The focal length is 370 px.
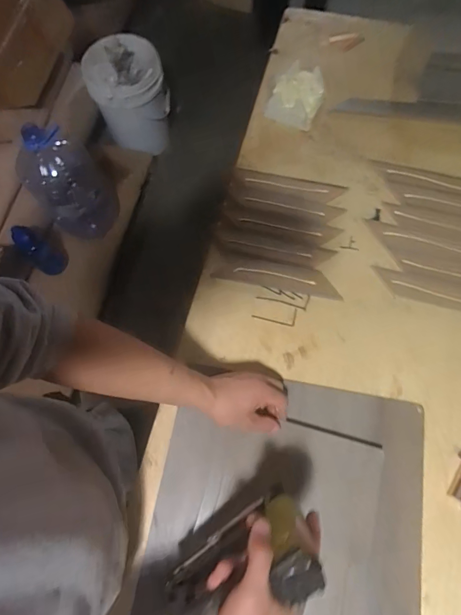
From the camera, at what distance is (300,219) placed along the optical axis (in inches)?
26.35

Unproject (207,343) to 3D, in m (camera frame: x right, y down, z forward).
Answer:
(-0.038, 0.060, 0.607)

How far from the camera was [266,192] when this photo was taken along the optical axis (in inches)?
27.43

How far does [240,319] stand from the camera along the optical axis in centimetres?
62.1

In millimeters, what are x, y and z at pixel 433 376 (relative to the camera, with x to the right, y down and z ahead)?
(323, 110, 585)

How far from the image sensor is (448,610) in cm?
48.4

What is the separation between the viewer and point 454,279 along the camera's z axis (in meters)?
0.634

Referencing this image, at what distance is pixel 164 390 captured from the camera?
1.450 ft

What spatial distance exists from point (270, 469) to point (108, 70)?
1519mm

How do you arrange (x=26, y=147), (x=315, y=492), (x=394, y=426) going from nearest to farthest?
(x=315, y=492), (x=394, y=426), (x=26, y=147)

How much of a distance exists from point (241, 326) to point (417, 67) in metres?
0.680

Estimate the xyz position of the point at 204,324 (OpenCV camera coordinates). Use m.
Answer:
(-0.043, 0.028, 0.615)

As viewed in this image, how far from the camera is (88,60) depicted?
56.57 inches

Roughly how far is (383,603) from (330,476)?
0.536 ft

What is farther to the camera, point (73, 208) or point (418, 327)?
point (73, 208)

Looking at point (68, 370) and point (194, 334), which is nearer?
point (68, 370)

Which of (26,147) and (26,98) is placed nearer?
(26,147)

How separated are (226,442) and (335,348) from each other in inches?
9.09

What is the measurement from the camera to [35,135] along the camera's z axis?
3.609ft

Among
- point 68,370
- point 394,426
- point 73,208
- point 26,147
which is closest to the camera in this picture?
point 68,370

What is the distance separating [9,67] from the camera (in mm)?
1131

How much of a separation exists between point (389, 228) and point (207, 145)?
130.2cm

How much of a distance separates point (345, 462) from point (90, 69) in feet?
5.365
